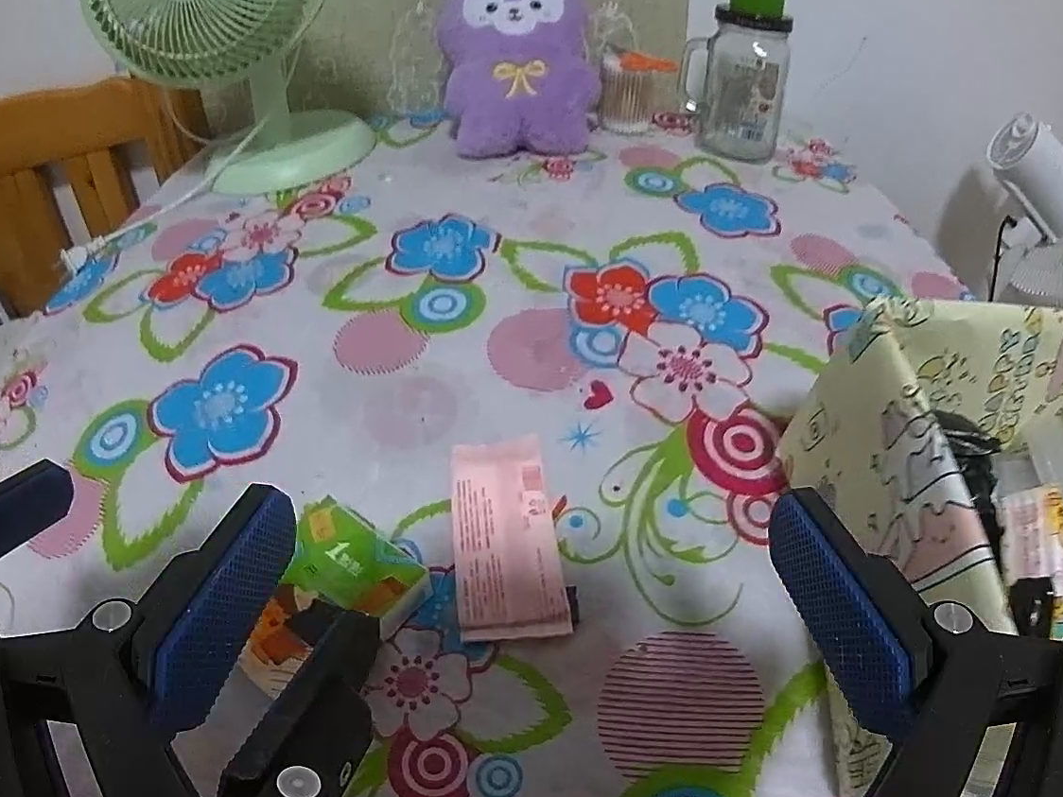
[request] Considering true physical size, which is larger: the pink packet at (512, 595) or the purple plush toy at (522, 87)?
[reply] purple plush toy
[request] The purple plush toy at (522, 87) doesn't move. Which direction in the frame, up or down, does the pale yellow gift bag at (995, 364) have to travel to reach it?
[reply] up
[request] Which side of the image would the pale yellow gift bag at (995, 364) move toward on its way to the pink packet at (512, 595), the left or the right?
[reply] left
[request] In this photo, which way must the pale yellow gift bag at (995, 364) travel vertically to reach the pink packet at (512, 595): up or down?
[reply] down
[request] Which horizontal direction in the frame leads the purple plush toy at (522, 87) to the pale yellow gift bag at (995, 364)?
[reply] right
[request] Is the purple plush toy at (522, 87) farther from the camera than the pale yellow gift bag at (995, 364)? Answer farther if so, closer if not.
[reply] farther
